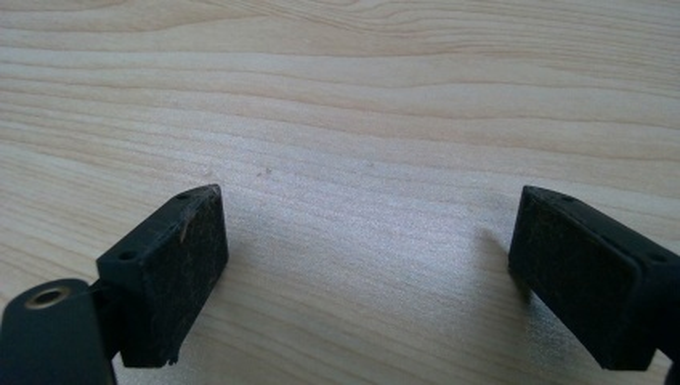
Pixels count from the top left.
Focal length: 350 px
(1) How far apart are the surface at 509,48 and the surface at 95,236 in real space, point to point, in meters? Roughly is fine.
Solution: Estimated: 0.18 m.
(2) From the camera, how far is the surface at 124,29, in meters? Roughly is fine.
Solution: Looks like 0.16 m.
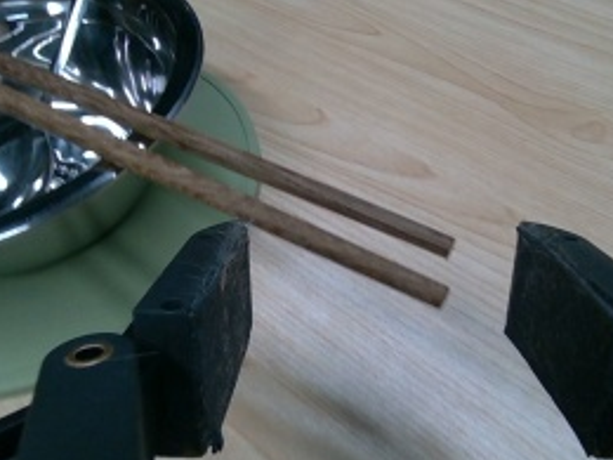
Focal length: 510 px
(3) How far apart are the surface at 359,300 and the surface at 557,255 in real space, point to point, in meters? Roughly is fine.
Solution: Estimated: 0.09 m.
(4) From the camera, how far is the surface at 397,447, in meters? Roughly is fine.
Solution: Looks like 0.14 m.
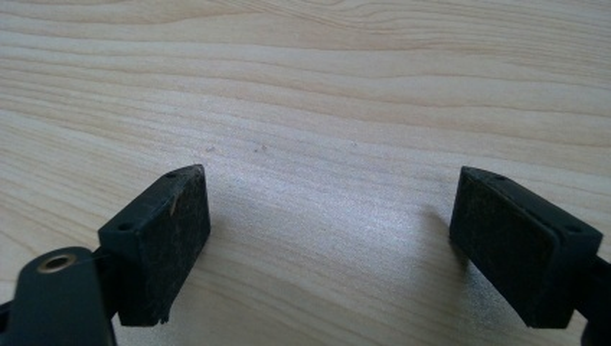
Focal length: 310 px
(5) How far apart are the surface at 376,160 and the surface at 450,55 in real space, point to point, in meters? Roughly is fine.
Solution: Estimated: 0.07 m.
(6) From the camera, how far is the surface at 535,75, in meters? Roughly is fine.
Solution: Looks like 0.15 m.
